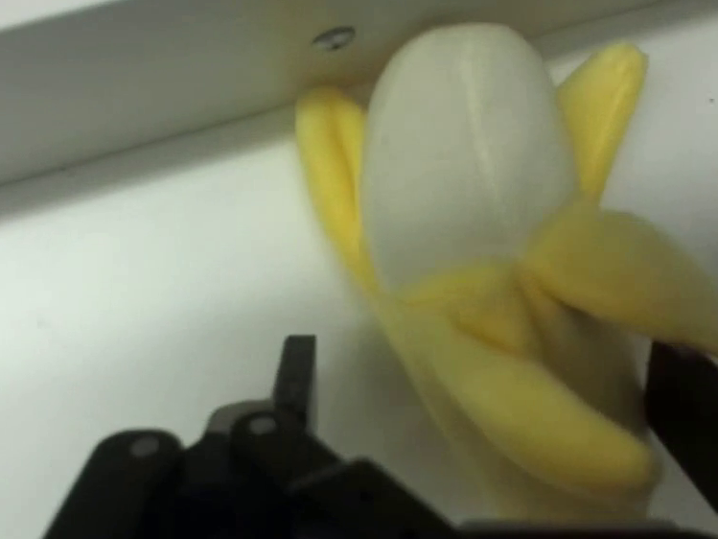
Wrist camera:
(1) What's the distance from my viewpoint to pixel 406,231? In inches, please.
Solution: about 5.9 inches
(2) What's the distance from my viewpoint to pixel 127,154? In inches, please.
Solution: about 7.4 inches
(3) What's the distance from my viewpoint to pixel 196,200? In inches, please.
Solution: about 7.5 inches
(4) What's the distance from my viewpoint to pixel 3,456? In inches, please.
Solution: about 7.3 inches
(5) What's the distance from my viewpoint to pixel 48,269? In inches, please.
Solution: about 7.3 inches
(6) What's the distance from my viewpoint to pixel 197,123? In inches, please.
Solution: about 7.1 inches
